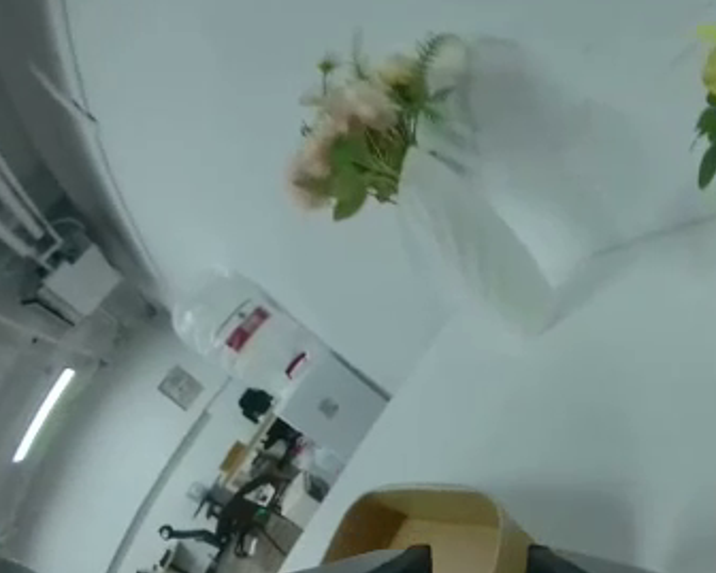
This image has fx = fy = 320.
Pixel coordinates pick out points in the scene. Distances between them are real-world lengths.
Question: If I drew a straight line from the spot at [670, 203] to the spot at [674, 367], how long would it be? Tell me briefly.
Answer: About 0.180 meters.

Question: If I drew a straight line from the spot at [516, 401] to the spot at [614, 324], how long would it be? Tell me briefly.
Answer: About 0.109 meters.

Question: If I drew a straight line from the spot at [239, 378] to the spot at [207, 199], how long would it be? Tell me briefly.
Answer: About 0.621 meters.

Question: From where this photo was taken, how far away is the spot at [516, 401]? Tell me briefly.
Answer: Close to 0.231 meters.

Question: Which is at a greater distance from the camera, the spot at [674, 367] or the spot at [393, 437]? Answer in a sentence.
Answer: The spot at [393, 437] lies farther out.

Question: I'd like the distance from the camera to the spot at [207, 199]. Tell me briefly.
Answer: Around 0.937 meters.

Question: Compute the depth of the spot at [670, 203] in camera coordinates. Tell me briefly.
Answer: 0.212 meters from the camera.

